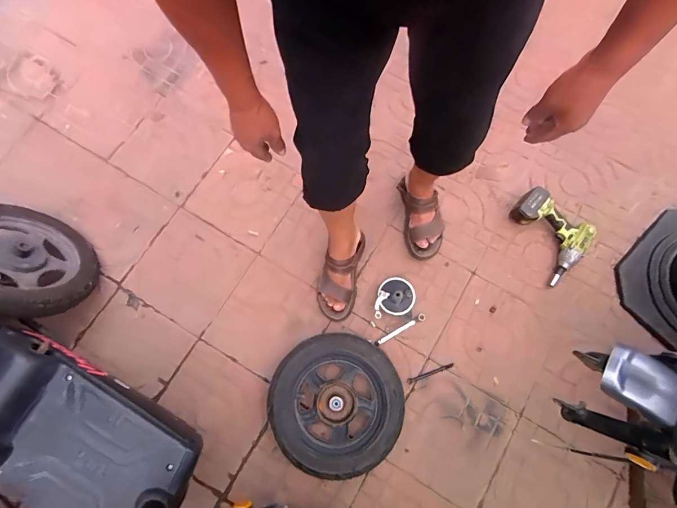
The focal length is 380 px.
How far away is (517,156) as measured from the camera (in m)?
1.290

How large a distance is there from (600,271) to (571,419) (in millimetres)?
593

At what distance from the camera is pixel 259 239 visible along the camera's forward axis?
3.904 feet

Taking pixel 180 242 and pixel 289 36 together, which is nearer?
pixel 289 36

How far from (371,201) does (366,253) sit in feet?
0.593

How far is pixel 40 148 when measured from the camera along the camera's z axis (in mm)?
1263

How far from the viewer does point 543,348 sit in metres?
1.106

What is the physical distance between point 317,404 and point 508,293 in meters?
0.643

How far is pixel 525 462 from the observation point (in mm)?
1024

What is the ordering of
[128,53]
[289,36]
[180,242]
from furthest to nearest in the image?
[128,53]
[180,242]
[289,36]

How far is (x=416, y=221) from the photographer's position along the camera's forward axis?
3.739 ft

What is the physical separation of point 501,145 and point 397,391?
2.899 ft

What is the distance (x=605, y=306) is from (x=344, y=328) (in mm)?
774

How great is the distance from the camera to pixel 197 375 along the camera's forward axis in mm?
1085

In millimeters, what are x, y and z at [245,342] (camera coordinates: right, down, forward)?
(-270, 259, 1117)

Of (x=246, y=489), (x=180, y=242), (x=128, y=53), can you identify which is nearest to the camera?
(x=246, y=489)

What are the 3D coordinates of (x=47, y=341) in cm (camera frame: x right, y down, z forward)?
(-61.5, 18.5, 80.9)

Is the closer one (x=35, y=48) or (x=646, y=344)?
(x=646, y=344)

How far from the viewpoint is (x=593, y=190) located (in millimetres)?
1266

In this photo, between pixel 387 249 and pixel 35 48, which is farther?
pixel 35 48

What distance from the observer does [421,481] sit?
101.4 cm

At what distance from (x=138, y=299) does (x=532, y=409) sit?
1.178 meters

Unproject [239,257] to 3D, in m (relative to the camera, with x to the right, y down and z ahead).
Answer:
(-0.304, 0.011, 1.181)
